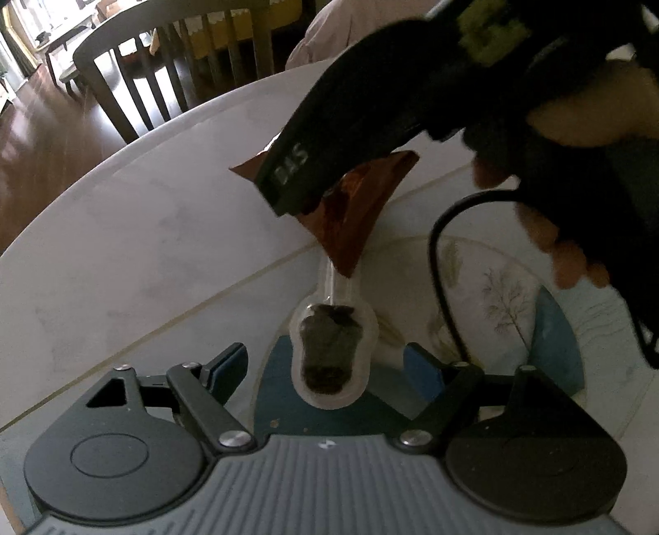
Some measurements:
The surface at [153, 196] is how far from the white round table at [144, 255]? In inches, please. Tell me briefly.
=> They're about 2.1in apart.
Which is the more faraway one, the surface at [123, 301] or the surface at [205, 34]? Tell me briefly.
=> I'd go with the surface at [205, 34].
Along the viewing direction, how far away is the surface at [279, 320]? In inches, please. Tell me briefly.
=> 7.6in from the camera.
